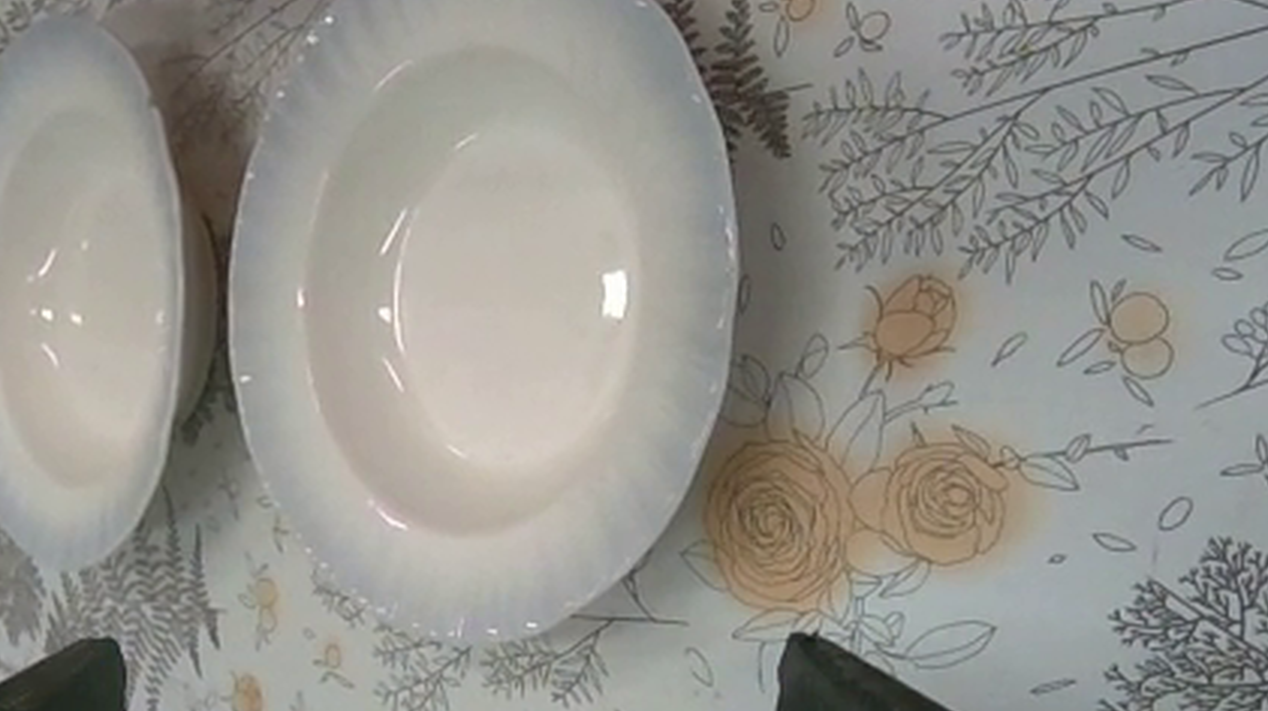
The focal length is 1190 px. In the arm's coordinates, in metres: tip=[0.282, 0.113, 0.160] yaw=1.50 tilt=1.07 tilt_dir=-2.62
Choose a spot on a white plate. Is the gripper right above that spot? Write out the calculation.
White plate: pixel (483, 239)
Going straight down, the gripper lands at: (955, 572)
Error right in the picture ≈ -0.127 m
Error up in the picture ≈ 0.083 m
Picture right, in the arm's axes = (cos(yaw), sin(yaw)) = (cos(1.50), sin(1.50)) = (0.071, 0.997)
Picture up, in the arm's axes = (-sin(yaw), cos(yaw)) = (-0.997, 0.071)
Move = error right · picture right + error up · picture up = -0.127 · (0.071, 0.997) + 0.083 · (-0.997, 0.071) = (-0.092, -0.121) m
New position = tip + move = (0.282, 0.113) + (-0.092, -0.121) = (0.190, -0.008) m
Distance to move = √((-0.092)² + (-0.121)²) = 0.152 m
Lined up (within 0.02 m)? 0.152 ≥ 0.02, so no
